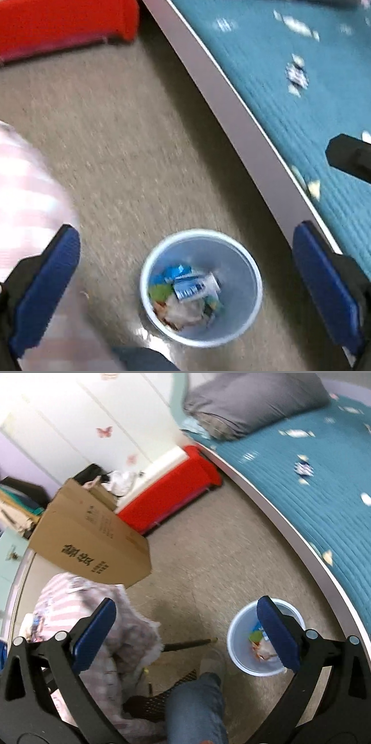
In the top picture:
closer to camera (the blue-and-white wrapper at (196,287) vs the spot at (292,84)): The spot at (292,84).
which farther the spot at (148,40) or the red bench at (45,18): The spot at (148,40).
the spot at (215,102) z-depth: 30.3 inches.
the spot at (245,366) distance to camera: 29.4 inches.
